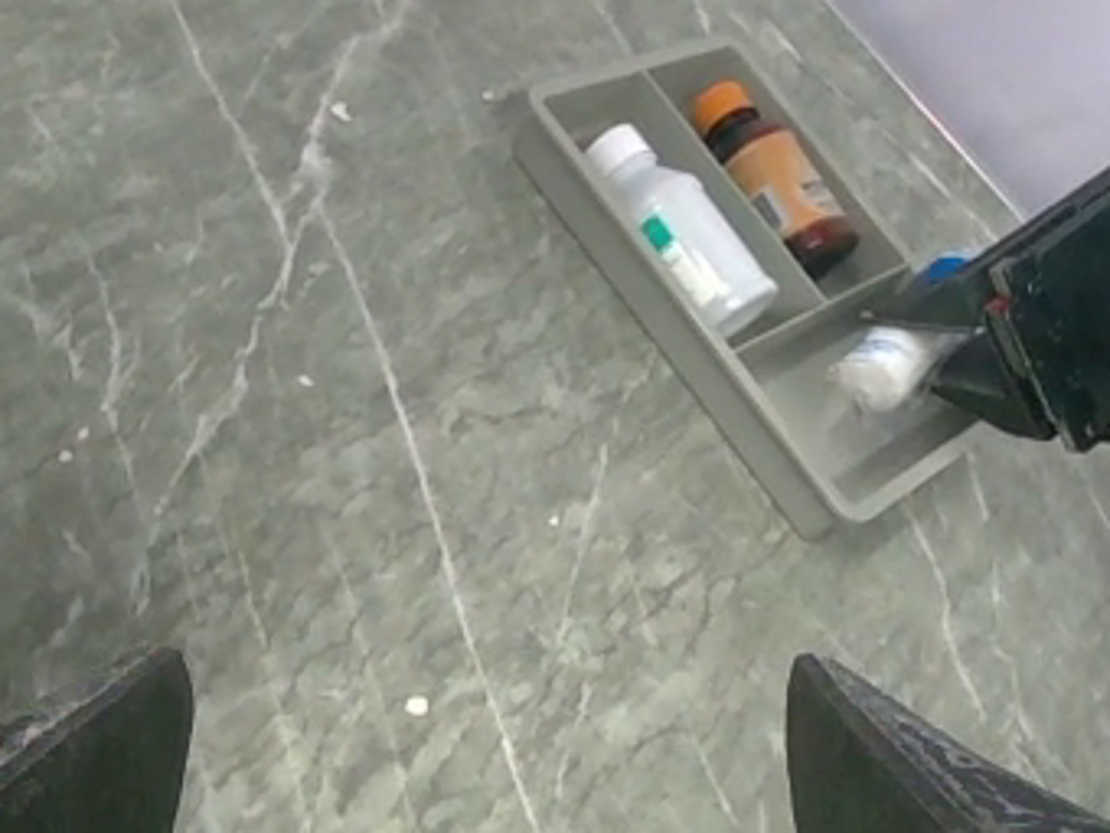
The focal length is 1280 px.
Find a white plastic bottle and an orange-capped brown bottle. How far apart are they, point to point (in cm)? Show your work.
White plastic bottle: at (687, 233), depth ≈ 53.6 cm
Orange-capped brown bottle: at (759, 151), depth ≈ 58.2 cm
Difference in the image plane ≈ 6.2 cm
Depth difference = 58.2 - 53.6 = 4.6 cm
Total distance = sqrt(difference in the image plane^2 + depth difference^2) = sqrt(6.2^2 + 4.6^2) = 7.7 cm
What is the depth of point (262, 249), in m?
0.499
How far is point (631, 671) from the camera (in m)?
0.480
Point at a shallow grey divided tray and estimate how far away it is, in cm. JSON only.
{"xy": [834, 468], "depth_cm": 56.5}
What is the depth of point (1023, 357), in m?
0.461
